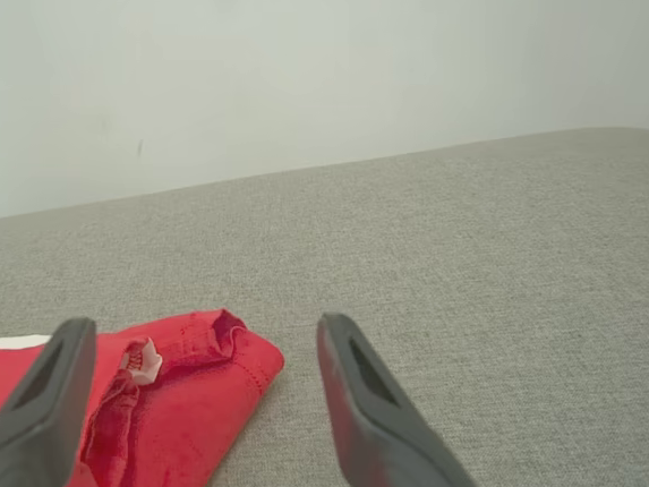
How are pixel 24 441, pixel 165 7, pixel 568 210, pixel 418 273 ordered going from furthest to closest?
pixel 165 7
pixel 568 210
pixel 418 273
pixel 24 441

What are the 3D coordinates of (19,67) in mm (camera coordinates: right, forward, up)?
(-332, 585, 196)

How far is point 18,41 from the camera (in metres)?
0.574

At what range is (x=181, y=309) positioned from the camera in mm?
295

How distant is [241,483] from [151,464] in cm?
4.0

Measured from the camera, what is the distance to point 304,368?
25.3cm

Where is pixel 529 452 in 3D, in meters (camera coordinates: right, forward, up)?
(0.077, 0.214, -0.079)

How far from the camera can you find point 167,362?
220mm

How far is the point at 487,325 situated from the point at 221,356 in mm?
130

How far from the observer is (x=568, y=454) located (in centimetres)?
21.3

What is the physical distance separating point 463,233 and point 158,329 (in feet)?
0.653

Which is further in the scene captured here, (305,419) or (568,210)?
(568,210)

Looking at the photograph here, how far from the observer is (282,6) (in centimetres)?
59.7

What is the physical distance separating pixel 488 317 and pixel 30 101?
0.554 meters

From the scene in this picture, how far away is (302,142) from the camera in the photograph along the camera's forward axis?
65.2 centimetres

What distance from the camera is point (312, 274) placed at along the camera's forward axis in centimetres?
31.9

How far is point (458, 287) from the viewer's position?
30.2cm

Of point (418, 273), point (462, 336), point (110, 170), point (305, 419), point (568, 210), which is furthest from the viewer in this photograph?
point (110, 170)

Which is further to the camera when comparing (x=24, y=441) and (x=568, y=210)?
(x=568, y=210)

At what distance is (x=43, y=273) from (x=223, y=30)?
355mm

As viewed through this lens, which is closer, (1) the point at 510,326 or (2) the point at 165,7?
(1) the point at 510,326

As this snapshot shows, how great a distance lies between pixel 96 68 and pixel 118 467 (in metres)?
0.534

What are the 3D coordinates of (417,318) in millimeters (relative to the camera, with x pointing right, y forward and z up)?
(45, 281, -37)
